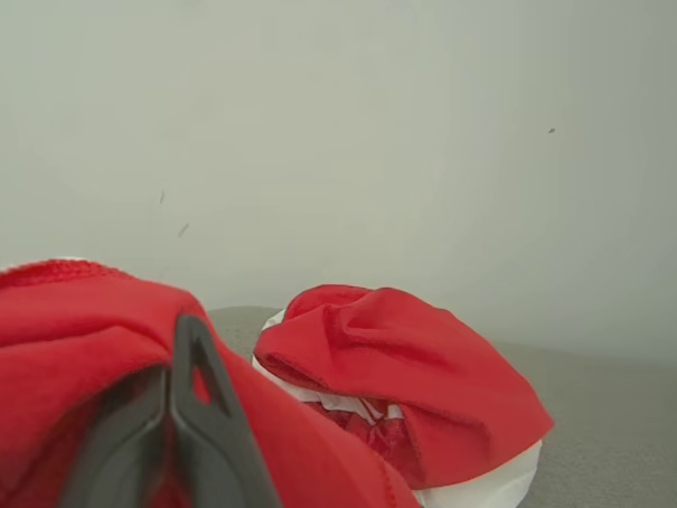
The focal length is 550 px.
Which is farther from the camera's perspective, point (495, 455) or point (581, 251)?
point (581, 251)

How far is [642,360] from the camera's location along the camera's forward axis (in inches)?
32.62

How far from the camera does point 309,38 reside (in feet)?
1.918

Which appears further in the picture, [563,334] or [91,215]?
[563,334]

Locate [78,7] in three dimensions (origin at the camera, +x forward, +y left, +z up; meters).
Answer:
(0.524, 0.257, 0.252)

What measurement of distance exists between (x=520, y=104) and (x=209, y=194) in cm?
34.2

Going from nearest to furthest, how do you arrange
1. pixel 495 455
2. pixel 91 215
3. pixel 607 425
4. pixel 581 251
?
pixel 495 455 < pixel 607 425 < pixel 91 215 < pixel 581 251

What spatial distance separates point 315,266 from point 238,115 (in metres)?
0.204

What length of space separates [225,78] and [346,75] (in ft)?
0.411

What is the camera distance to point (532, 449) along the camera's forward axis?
36.8 cm

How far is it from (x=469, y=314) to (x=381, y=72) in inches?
12.74

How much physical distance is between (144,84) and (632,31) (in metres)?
0.492

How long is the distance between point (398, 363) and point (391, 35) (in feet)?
1.208

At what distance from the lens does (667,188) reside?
0.725 m

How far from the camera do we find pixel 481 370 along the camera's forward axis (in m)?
0.385

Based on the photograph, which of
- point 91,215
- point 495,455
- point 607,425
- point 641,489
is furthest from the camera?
point 91,215

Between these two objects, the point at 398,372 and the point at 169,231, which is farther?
the point at 169,231

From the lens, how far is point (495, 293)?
0.749 meters

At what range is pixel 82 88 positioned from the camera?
553 millimetres

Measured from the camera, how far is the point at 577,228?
0.728 m

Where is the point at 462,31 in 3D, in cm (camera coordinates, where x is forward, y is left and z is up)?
(61.2, -11.7, 21.8)

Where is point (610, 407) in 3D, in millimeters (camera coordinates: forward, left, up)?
(525, -231, -136)

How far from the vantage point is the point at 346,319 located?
38.4 centimetres
